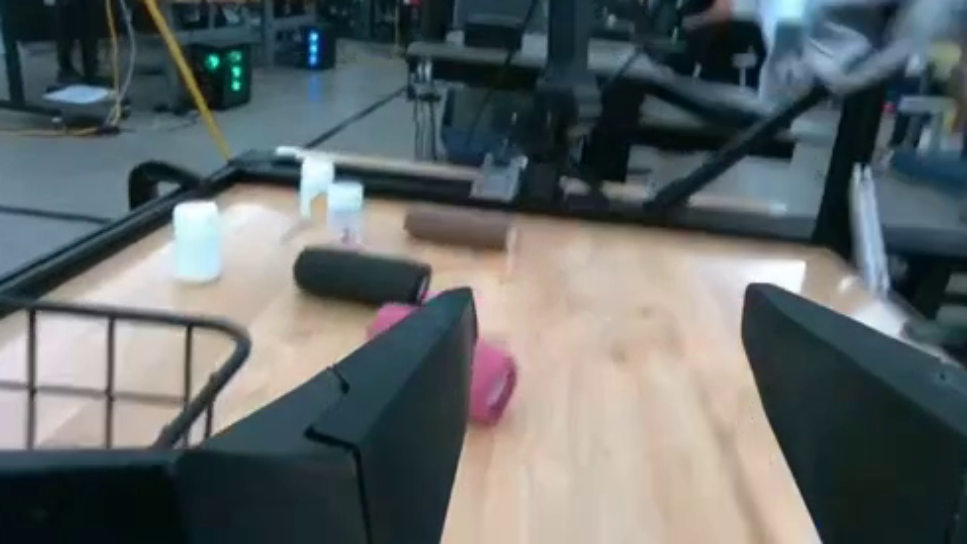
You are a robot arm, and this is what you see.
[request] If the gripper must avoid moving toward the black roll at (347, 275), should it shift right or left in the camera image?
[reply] Right
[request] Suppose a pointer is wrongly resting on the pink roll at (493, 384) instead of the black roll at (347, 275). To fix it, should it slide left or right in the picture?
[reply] Left
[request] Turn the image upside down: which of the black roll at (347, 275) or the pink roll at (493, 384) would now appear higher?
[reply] The pink roll
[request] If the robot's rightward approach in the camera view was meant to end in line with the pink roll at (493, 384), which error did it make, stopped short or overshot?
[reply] Overshot
